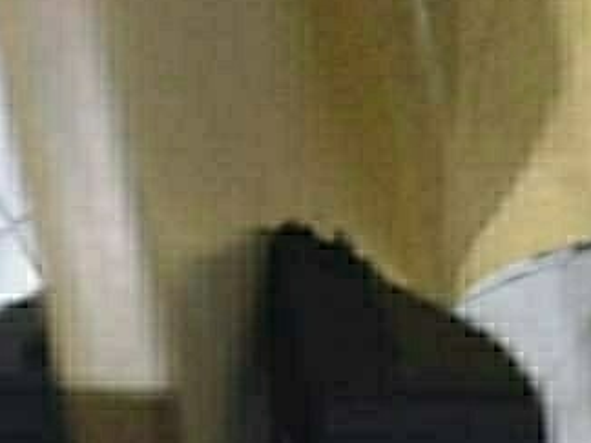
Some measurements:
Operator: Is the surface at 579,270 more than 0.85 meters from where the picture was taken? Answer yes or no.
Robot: Yes.
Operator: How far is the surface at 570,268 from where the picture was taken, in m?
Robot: Roughly 1.078 meters.
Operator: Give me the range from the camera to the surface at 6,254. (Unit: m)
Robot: Roughly 0.946 meters.
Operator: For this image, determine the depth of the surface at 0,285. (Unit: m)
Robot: Roughly 0.961 meters.
